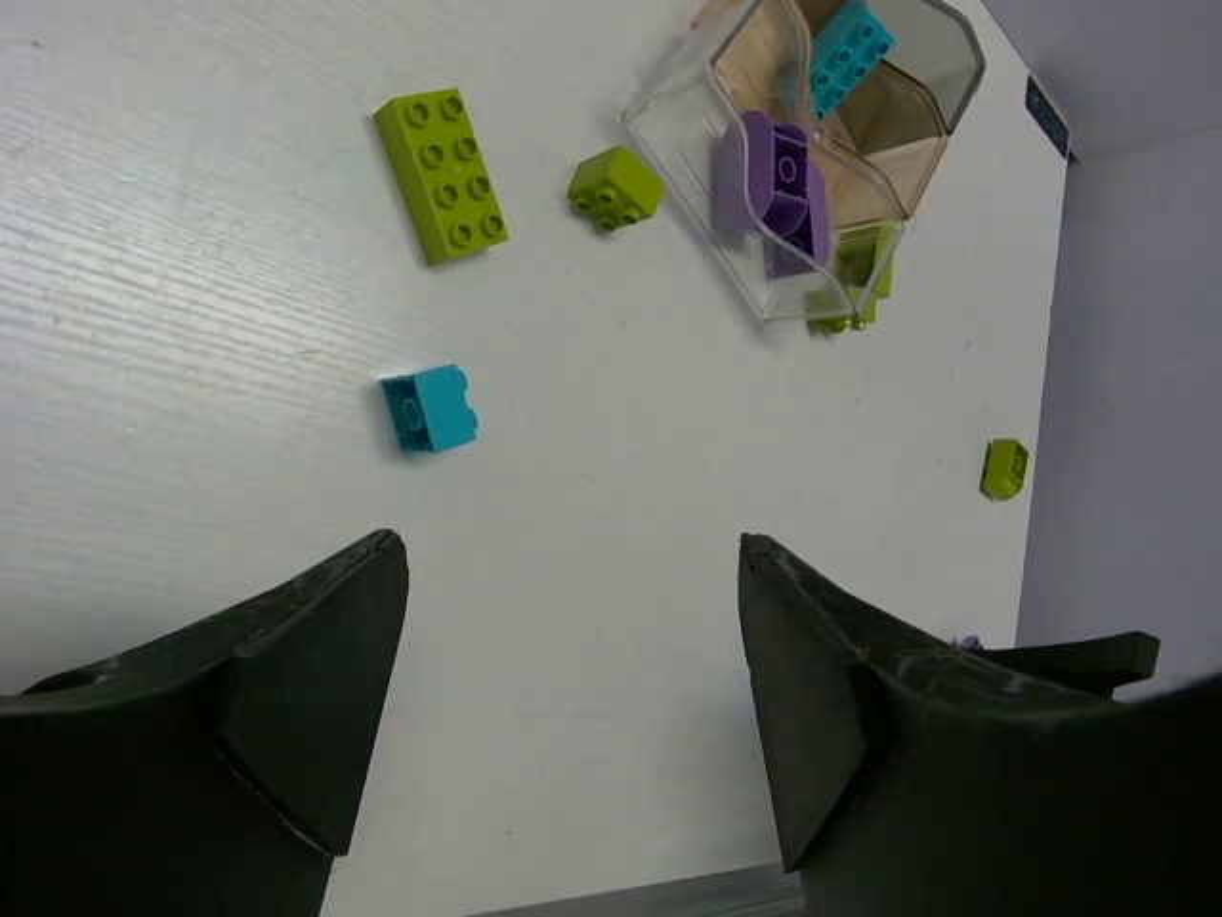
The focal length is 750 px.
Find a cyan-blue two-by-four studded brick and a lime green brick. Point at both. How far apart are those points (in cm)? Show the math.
Cyan-blue two-by-four studded brick: at (434, 419), depth ~ 28.9 cm
Lime green brick: at (426, 132), depth ~ 29.6 cm
Offset across the image ~ 11.5 cm
Depth offset = 29.6 - 28.9 = 0.7 cm
Distance = sqrt(offset across the image**2 + depth offset**2) = sqrt(11.5**2 + 0.7**2) = 11.5 cm
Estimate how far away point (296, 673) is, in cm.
9.7
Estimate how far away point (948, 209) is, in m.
0.607
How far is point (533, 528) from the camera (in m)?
0.357
